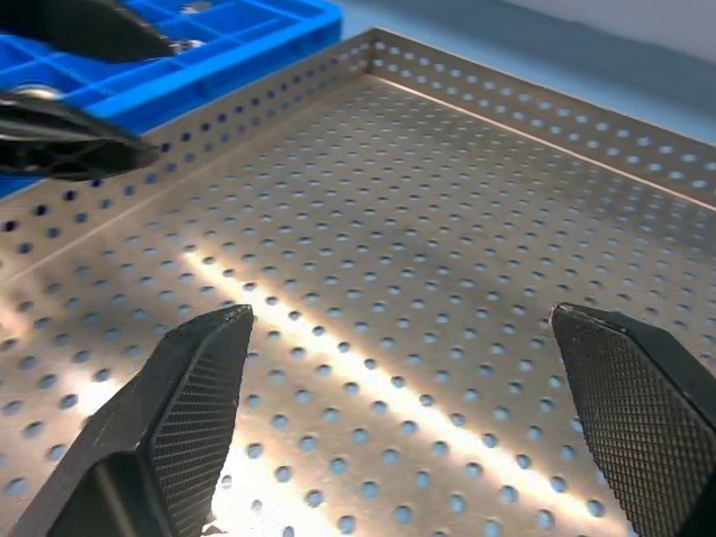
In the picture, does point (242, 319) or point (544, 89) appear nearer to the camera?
point (242, 319)

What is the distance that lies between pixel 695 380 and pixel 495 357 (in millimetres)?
163

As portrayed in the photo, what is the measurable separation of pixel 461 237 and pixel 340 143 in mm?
125

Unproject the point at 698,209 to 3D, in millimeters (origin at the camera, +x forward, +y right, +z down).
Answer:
(321, 246, -43)

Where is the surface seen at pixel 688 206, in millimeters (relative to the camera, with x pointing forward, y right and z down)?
(323, 240, -45)

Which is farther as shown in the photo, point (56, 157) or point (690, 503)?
point (56, 157)

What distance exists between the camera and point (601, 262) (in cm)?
27.8

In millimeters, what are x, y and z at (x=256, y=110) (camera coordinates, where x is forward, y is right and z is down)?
(323, -74, -116)

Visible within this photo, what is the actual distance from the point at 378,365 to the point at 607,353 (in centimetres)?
14.4

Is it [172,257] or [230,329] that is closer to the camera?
[230,329]

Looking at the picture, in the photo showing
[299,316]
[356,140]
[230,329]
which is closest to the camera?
[230,329]

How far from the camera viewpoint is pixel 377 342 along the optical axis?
0.227 meters

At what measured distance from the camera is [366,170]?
0.322 m

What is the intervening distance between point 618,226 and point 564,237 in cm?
4.4

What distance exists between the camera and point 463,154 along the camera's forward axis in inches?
13.50

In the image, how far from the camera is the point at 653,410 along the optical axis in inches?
2.74

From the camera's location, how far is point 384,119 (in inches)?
14.44

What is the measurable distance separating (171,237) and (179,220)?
14 mm

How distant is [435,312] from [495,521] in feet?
0.335

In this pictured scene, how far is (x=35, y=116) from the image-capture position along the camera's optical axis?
0.469 feet

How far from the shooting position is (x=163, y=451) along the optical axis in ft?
0.200

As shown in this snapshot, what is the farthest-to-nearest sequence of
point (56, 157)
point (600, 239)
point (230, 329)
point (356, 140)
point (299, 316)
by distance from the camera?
point (356, 140) → point (600, 239) → point (299, 316) → point (56, 157) → point (230, 329)

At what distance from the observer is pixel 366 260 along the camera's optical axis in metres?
0.263
